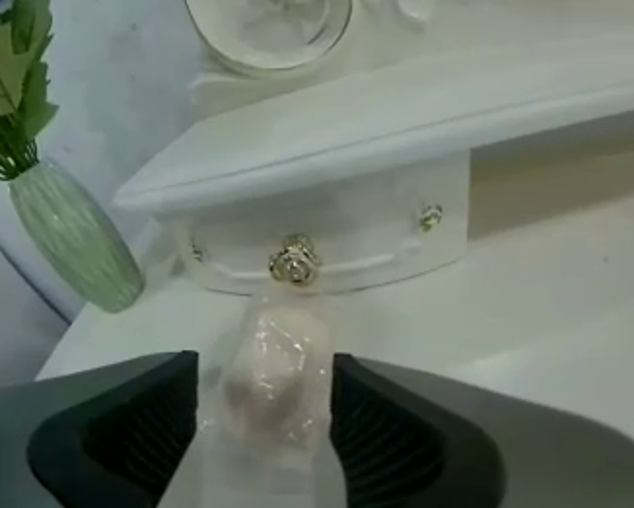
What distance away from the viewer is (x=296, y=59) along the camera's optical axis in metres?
0.18

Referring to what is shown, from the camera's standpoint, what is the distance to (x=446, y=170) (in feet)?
0.40

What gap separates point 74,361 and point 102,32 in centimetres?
30.8

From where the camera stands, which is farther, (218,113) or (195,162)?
(218,113)

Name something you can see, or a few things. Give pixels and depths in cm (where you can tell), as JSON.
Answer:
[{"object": "clear wrapper", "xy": [275, 378]}, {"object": "gold knob", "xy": [294, 259], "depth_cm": 13.4}]

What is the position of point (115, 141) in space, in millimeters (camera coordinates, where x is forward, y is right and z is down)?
(274, -233, -128)

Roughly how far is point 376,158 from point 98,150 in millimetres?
355

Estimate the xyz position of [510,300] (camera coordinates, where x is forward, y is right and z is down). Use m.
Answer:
(0.139, 0.097, 0.025)

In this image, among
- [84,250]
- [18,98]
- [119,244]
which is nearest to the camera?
[18,98]

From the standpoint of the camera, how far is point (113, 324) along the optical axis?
195 mm

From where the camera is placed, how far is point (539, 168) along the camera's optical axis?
19.7 cm

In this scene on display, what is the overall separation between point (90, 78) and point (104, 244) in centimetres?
21.2

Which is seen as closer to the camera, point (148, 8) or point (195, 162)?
point (195, 162)

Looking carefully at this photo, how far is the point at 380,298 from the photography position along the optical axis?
0.16 m

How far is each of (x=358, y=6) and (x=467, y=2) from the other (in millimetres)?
77

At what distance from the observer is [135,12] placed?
180 millimetres

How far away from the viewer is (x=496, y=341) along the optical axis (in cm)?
12.7

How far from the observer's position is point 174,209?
4.78 inches
